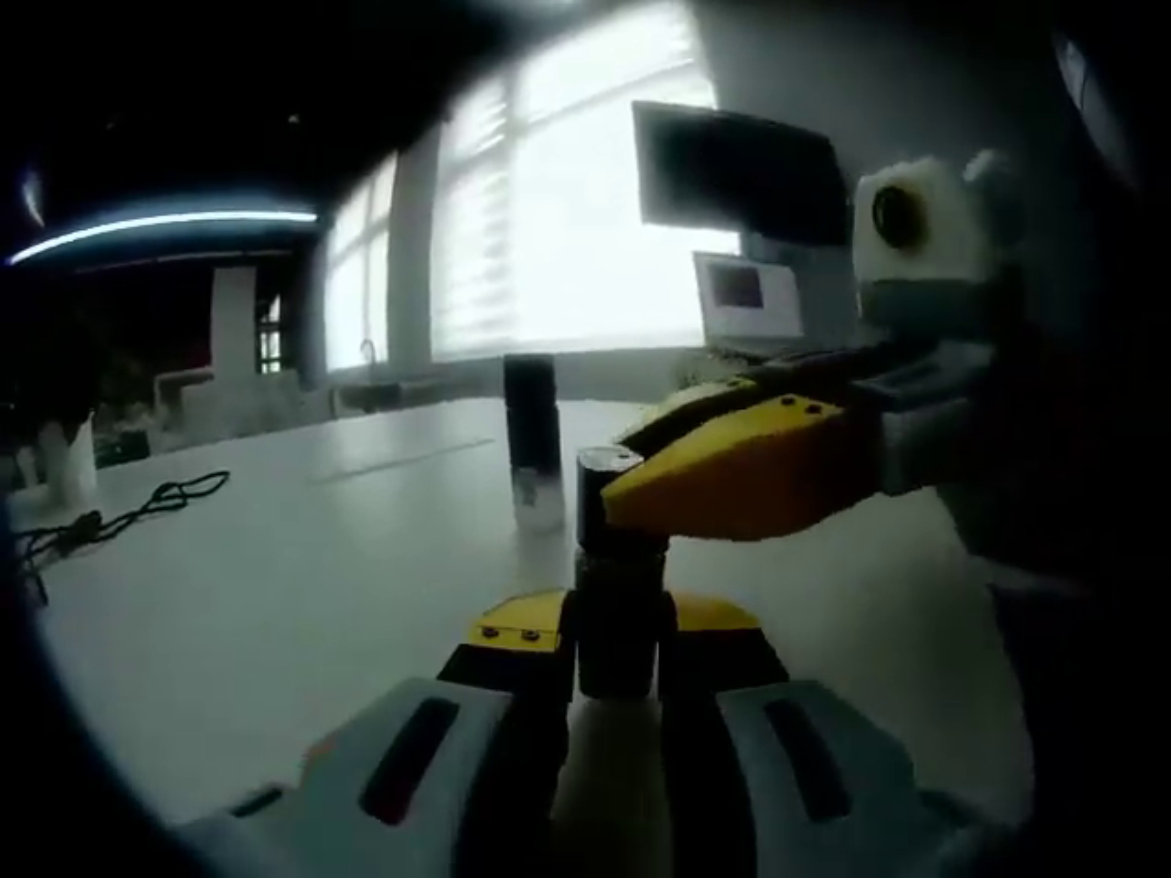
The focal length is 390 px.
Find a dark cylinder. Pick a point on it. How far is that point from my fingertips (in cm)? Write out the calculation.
Where the fingertips would meet: at (592, 575), depth ~ 12.4 cm
Dark cylinder: at (619, 558), depth ~ 9.7 cm
Forward = object depth - fingertip depth = 9.7 - 12.4 = -2.7 cm
Right of the fingertips ~ 0.8 cm
Down from the fingertips ~ -1.6 cm
Straight-line distance = sqrt(forward**2 + right**2 + down**2) = sqrt((-2.7)**2 + 0.8**2 + (-1.6)**2) = 3.2 cm
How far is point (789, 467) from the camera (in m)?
0.073
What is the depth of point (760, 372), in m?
0.126
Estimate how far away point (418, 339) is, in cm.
218.0
